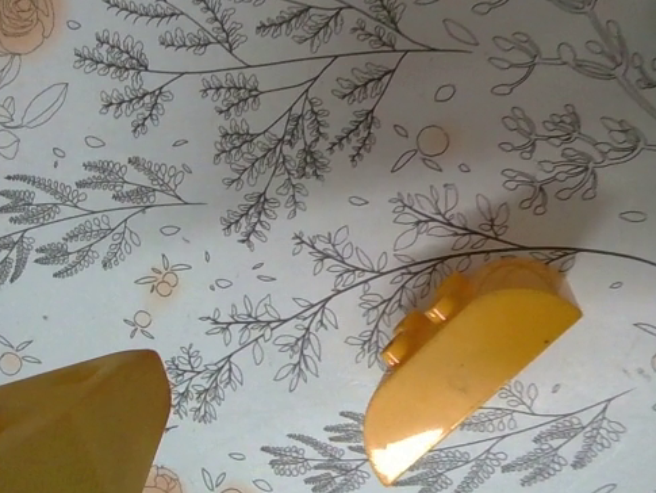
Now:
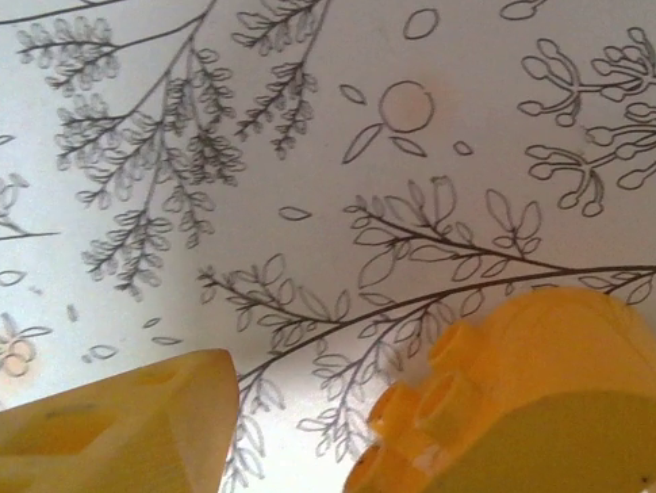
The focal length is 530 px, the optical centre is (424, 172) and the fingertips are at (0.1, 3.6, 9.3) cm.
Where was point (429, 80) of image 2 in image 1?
[447, 126]
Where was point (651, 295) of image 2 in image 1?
[574, 267]
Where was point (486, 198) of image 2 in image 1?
[476, 199]
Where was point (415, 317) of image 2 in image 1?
[427, 272]
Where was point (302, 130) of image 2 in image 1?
[368, 150]
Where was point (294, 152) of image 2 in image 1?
[361, 163]
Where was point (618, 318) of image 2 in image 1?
[550, 275]
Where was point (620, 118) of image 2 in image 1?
[558, 156]
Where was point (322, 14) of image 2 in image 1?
[387, 82]
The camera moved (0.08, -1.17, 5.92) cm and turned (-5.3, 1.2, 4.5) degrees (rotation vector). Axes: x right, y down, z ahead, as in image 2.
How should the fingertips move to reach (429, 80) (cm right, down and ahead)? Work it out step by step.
Same point in image 1: (447, 126)
Lens distortion: small
With the camera's turn undone = (447, 126) rotated by (5.3, -1.2, -4.5) degrees = (430, 75)
Shift in y = 75 - 80 = -5 px, too small to triangulate
Depth by eye ~ 8.8 cm
Right of the camera = (x - centre x) * depth / focal length = (429 - 424) * 8.8 / 530 = 0.1 cm
Down from the camera = (y - centre y) * depth / focal length = (80 - 172) * 8.8 / 530 = -1.5 cm
Offset = (right, down, depth) - fingertips = (0.1, -1.5, 8.8) - (0.1, 3.6, 9.3) = (0.0, -5.1, -0.5) cm
Between the fingers? no
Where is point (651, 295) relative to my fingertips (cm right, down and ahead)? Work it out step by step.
Same point in image 1: (574, 267)
Lens distortion: small
With the camera's turn undone = (574, 267) rotated by (5.3, -1.2, -4.5) degrees = (565, 205)
Shift in y = 205 - 295 = -90 px
Pixels from centre = 205 - 172 = 33 px
Depth = (focal length * move down - pixels from centre * move ahead) / shift = (530 * (-1.17) - 33 * 5.92) / (-90) = (-620.1 - 195.36) / (-90) = -815.46 / (-90) = 9.1 cm
Right of the camera = (x - centre x) * depth / focal length = (651 - 424) * 9.1 / 530 = 3.9 cm
Down from the camera = (y - centre y) * depth / focal length = (295 - 172) * 9.1 / 530 = 2.1 cm
Offset = (right, down, depth) - fingertips = (3.9, 2.1, 9.1) - (0.1, 3.6, 9.3) = (3.8, -1.5, -0.2) cm
Between the fingers? maybe
